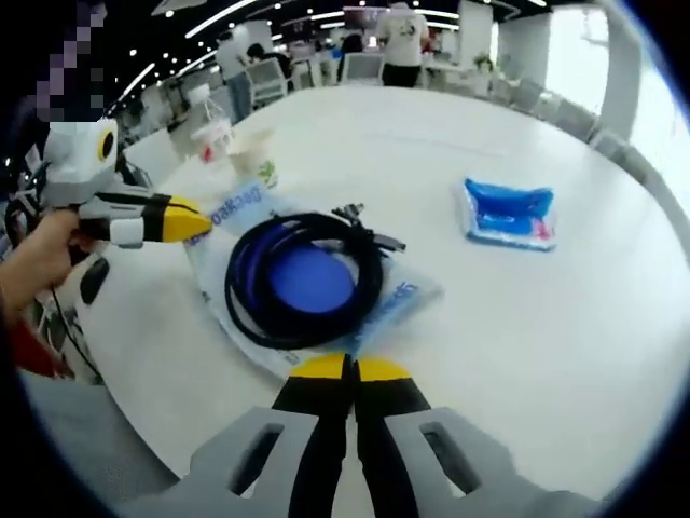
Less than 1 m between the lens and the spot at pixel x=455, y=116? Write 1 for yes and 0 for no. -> 1
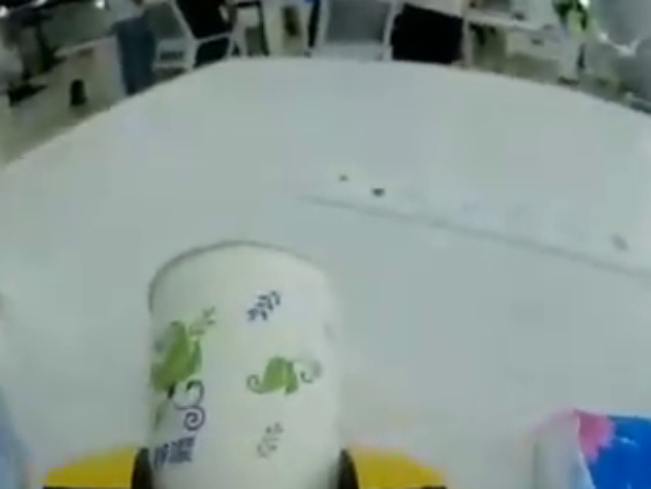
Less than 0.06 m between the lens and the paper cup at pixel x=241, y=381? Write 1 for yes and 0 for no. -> 0
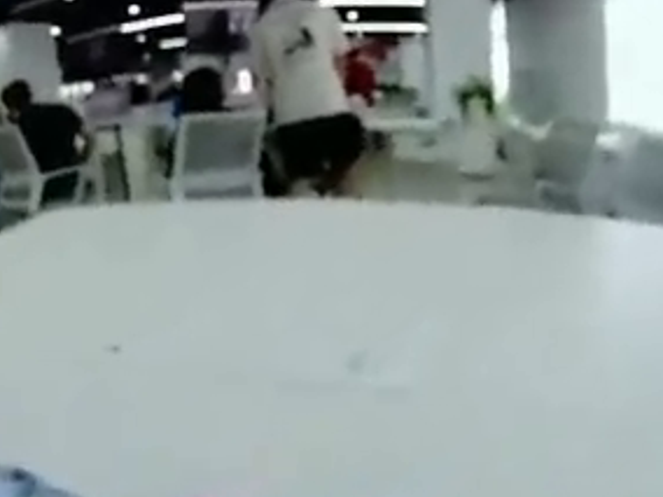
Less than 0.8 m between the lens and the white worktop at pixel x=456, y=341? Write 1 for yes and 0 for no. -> 1
